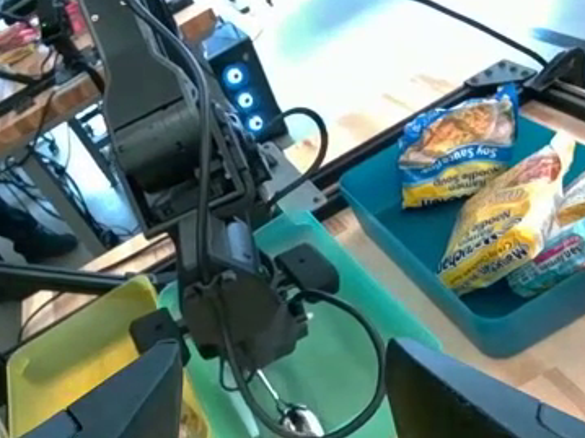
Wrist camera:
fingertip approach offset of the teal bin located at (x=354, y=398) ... 0.303m.
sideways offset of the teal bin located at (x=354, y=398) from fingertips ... Right 0.086m.
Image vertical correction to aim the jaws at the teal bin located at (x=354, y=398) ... Down.
